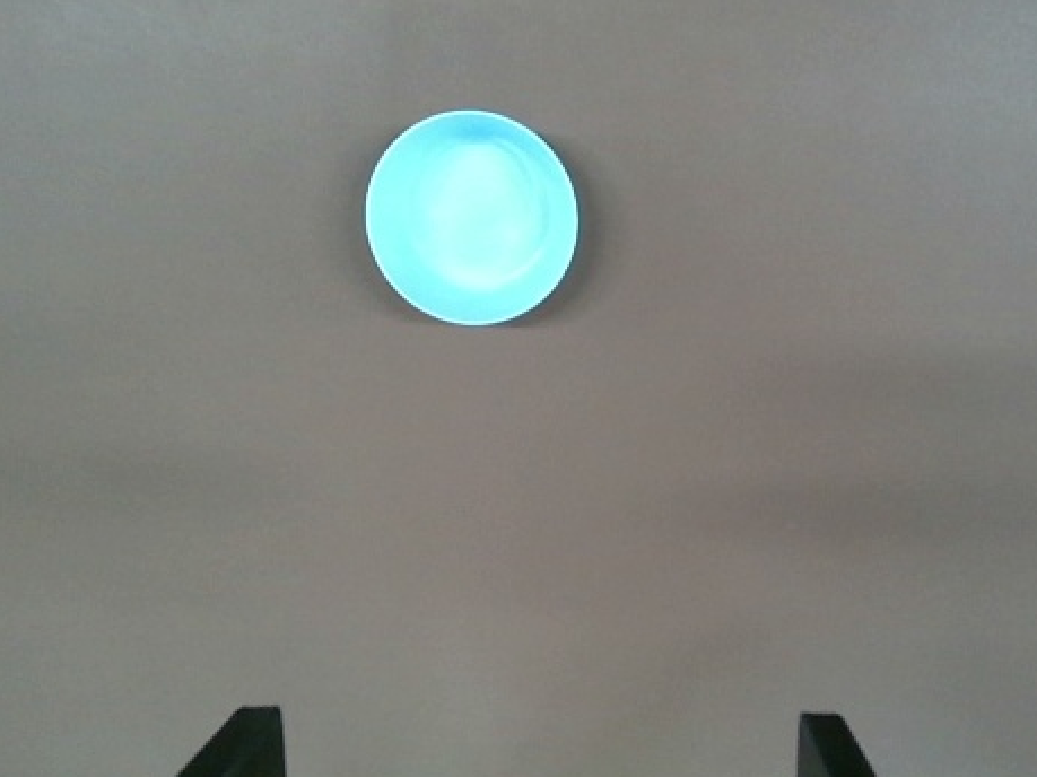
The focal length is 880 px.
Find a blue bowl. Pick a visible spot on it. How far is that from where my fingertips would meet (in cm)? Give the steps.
Where the fingertips would meet: at (549, 732), depth ~ 16.4 cm
Blue bowl: at (473, 217), depth ~ 53.4 cm
Ahead = object depth - fingertip depth = 53.4 - 16.4 = 37.0 cm
Right of the fingertips ~ -7.1 cm
Down from the fingertips ~ -18.0 cm
Straight-line distance = sqrt(ahead**2 + right**2 + down**2) = sqrt(37.0**2 + (-7.1)**2 + (-18.0)**2) = 41.8 cm
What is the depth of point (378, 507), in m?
0.588
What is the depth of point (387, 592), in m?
0.607
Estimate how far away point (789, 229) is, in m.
0.543
